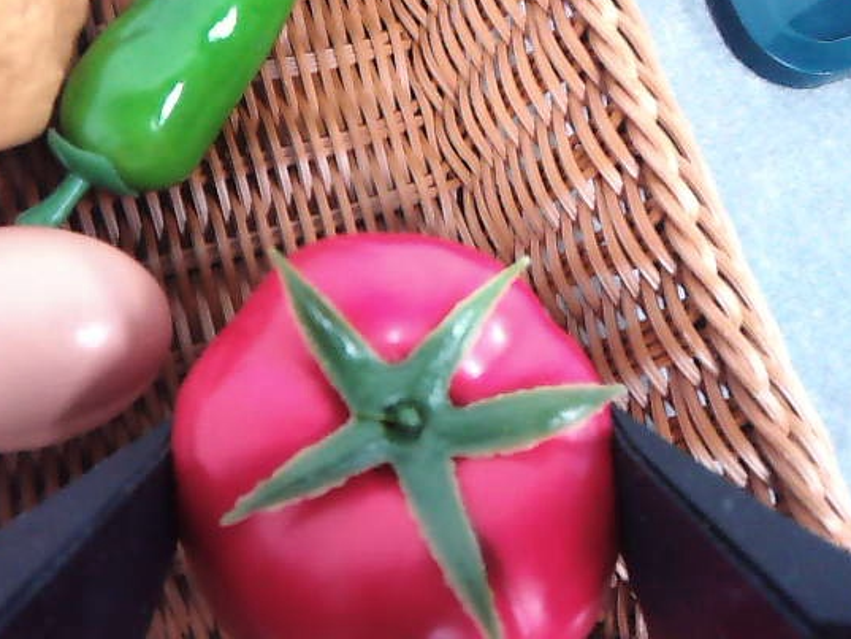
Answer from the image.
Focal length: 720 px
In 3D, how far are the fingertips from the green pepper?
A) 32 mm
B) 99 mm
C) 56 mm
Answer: B) 99 mm
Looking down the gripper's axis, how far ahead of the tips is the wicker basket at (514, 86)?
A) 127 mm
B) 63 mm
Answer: B) 63 mm
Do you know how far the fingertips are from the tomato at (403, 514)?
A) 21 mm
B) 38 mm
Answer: A) 21 mm
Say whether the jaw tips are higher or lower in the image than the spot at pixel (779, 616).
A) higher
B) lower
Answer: A) higher
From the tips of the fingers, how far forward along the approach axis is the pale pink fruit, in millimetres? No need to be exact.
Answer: 14 mm
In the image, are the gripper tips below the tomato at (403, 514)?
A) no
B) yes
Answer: A) no
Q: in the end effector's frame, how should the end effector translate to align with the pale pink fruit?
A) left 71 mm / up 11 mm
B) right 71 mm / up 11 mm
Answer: A) left 71 mm / up 11 mm
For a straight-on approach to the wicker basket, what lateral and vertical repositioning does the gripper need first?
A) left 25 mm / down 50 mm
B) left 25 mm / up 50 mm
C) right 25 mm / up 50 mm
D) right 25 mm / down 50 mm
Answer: C) right 25 mm / up 50 mm
